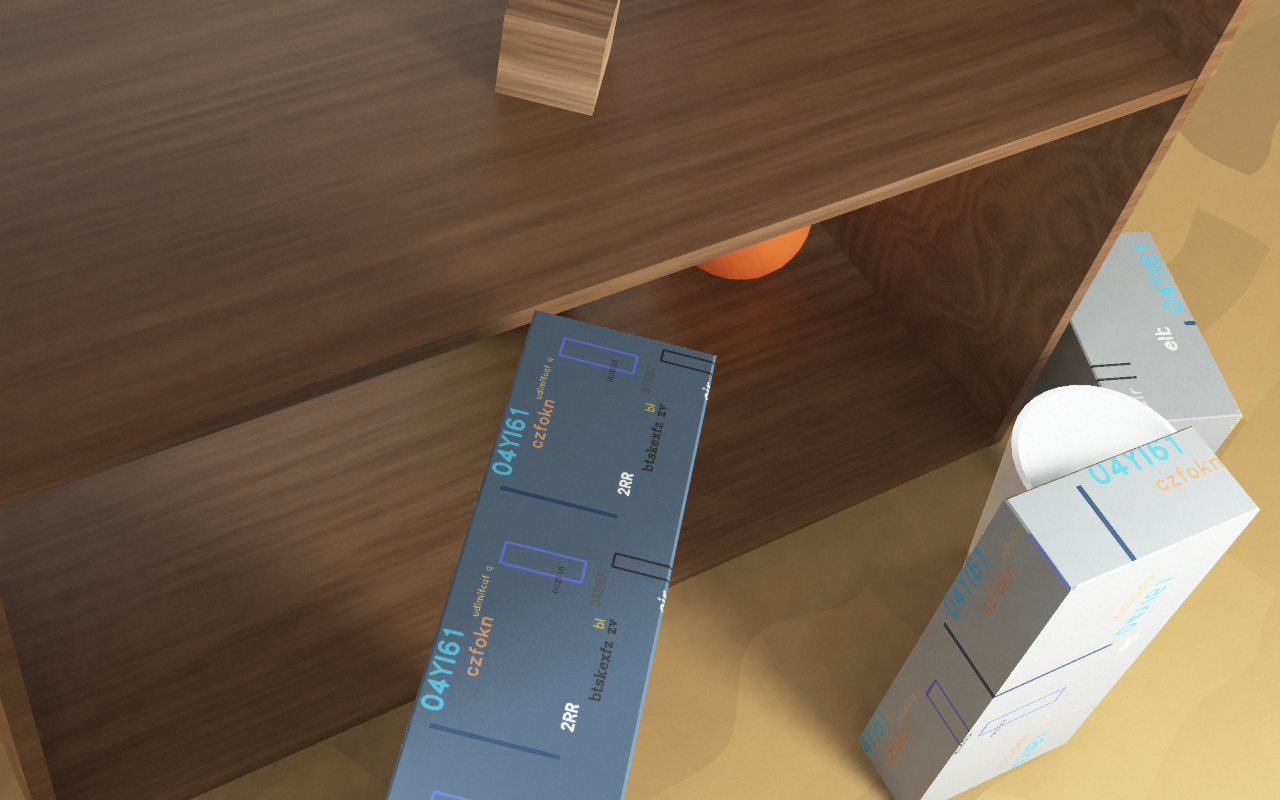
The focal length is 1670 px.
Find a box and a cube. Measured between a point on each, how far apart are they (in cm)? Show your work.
Box: at (1053, 613), depth ≈ 57.5 cm
Cube: at (556, 51), depth ≈ 56.2 cm
Difference across the image ≈ 25.6 cm
Depth difference = 57.5 - 56.2 = 1.3 cm
Distance = √(difference across the image² + depth difference²) = √(25.6² + 1.3²) = 25.6 cm
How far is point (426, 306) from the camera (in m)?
0.52
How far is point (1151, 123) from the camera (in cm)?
67.8
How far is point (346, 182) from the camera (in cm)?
54.4
